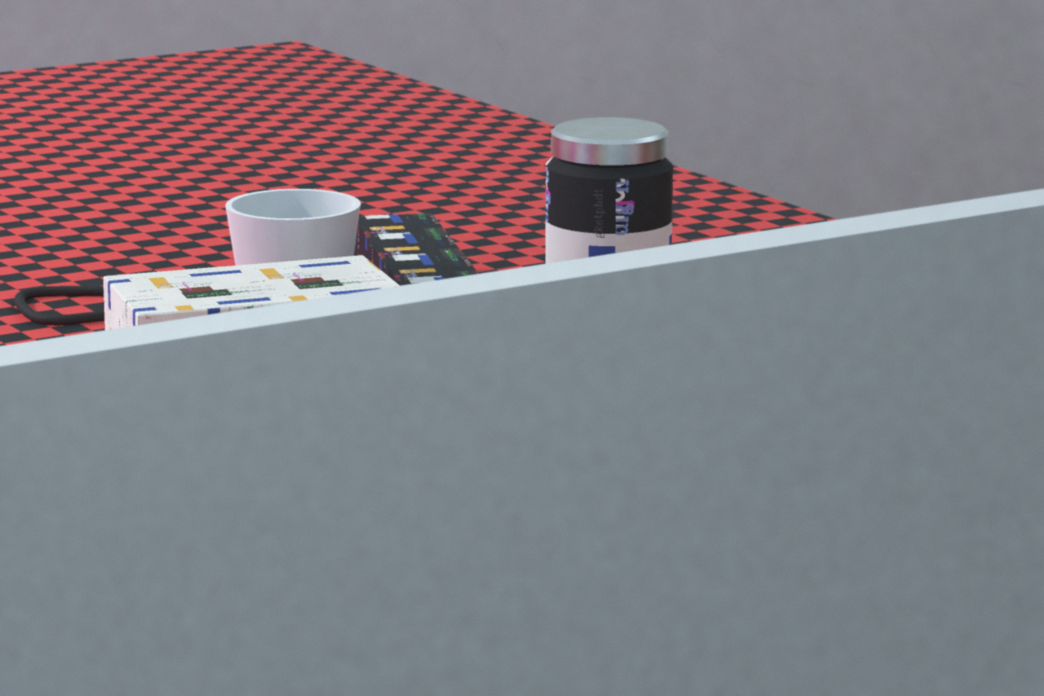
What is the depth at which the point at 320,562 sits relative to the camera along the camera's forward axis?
3.343 ft

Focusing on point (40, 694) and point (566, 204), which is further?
point (566, 204)

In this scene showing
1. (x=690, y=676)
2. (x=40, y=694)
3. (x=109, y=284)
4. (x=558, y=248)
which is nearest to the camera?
(x=40, y=694)

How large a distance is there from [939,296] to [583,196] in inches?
23.39

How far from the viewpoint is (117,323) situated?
160.6 cm

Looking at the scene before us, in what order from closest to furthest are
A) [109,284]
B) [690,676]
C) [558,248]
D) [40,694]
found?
[40,694]
[690,676]
[109,284]
[558,248]

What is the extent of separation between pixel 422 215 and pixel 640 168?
235 mm

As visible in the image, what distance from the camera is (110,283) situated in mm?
1616

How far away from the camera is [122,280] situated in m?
1.619

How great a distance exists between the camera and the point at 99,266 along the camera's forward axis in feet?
6.342

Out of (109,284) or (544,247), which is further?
(544,247)

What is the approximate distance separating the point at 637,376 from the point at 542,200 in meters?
1.042

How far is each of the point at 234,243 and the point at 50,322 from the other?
0.131 meters

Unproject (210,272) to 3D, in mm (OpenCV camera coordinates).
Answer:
(-157, -38, 1635)

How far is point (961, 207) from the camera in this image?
1.141 metres

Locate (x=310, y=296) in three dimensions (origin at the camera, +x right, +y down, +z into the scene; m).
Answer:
(-0.104, -0.025, 1.591)

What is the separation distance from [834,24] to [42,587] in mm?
3300

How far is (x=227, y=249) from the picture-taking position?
6.477 ft

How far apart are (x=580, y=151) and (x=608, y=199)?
0.029m

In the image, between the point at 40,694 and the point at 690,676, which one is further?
the point at 690,676

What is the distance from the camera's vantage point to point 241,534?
1.001m

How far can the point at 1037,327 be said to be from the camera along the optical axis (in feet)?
3.793

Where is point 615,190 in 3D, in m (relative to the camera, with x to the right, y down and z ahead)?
(0.049, -0.083, 1.704)
